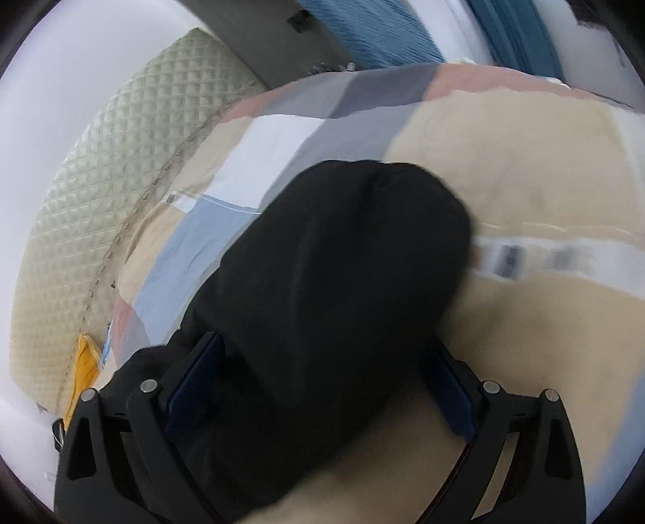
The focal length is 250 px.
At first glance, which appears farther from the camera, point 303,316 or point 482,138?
point 482,138

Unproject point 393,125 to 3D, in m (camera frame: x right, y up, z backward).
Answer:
(0.091, 0.174, -0.263)

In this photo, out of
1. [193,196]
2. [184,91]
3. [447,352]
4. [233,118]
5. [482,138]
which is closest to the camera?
[447,352]

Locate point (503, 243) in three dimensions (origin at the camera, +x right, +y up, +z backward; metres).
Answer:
(0.110, 0.014, -0.118)

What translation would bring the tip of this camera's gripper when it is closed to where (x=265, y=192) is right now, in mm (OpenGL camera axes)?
(-82, 145, -224)

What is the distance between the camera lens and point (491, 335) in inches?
3.92

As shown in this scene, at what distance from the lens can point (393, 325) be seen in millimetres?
98

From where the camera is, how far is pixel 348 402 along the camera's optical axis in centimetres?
9.2

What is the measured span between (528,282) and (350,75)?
52.2cm

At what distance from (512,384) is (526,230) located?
3.55 inches

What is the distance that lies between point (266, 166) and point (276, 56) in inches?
28.46

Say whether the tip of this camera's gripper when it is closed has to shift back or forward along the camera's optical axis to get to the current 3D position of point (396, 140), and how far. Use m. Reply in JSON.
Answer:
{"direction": "forward", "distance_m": 0.112}

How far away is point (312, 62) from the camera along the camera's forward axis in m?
0.780

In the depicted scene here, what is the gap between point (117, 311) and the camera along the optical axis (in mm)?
453

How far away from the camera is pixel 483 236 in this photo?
0.426ft

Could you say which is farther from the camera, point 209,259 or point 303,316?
point 209,259

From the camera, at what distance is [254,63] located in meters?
0.665

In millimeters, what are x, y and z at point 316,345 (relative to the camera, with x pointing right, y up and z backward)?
(-1, -33, -99)

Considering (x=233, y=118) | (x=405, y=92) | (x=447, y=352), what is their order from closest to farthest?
(x=447, y=352), (x=405, y=92), (x=233, y=118)

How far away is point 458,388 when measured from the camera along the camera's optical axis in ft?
0.238

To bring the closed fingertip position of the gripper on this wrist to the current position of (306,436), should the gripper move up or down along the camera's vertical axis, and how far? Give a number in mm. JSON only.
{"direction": "down", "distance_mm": 38}

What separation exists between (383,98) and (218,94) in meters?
0.628

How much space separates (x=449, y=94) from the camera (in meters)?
0.233

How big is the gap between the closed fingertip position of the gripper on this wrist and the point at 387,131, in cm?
25.3

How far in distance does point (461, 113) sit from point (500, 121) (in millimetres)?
50

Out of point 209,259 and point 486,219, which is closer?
point 486,219
